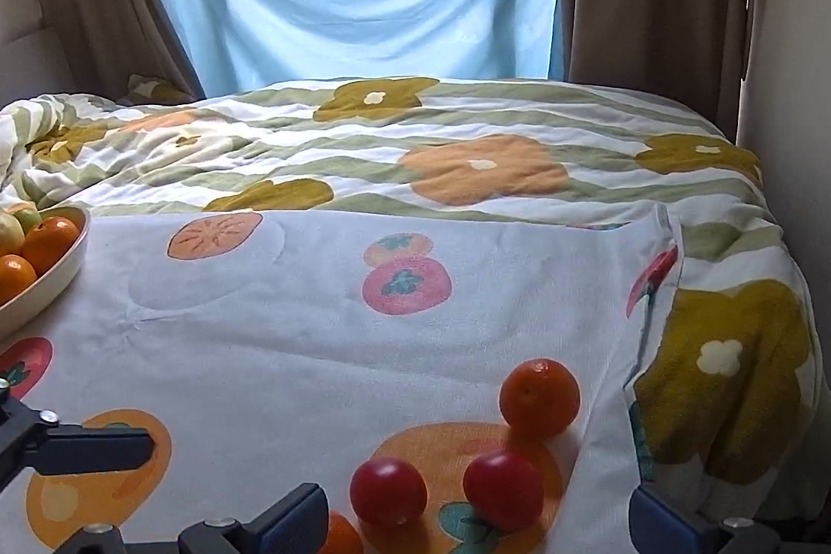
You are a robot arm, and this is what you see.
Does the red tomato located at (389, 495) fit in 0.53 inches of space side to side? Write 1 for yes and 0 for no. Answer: 0
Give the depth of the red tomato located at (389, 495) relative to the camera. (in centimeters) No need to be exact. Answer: around 22 centimeters
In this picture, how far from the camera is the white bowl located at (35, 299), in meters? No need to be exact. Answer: around 0.33 meters
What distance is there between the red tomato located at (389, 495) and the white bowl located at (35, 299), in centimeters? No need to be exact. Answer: around 34 centimeters
